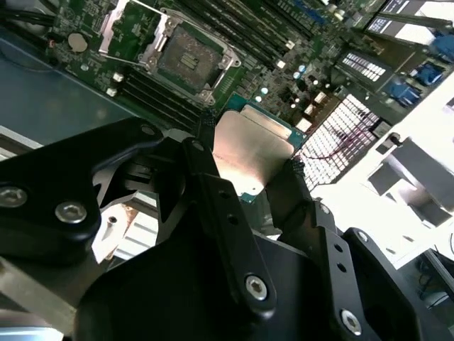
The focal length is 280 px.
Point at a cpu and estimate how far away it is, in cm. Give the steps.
Pixel: (252, 153)
Opposite edges: (218, 122), (275, 172)
Size in the image = √((275 - 218)² + (172 - 122)²) = 76 px
Real size ≈ 4.1 cm
Distance from the camera = focal length × real size / size in the image = 280 × 4.1 / 76 = 15.1 cm
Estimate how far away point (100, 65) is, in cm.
32.6
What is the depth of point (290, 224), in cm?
12.5
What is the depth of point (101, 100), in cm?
34.0
